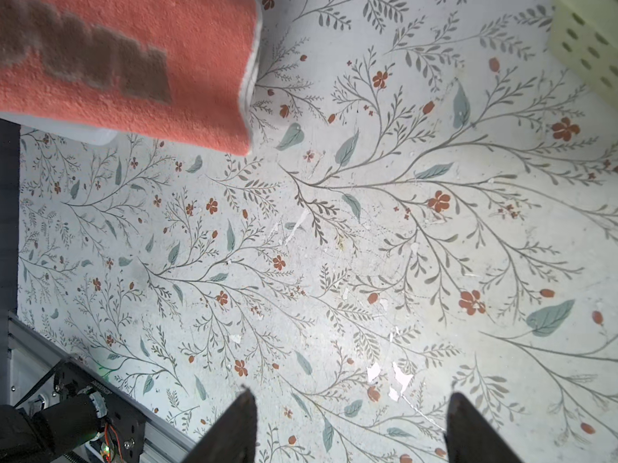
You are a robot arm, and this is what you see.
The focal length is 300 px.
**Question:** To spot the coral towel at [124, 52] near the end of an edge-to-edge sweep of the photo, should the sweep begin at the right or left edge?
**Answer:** Right.

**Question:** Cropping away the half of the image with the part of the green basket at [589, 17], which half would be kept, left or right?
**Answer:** Left.

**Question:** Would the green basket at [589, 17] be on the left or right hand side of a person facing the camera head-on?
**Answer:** Left.

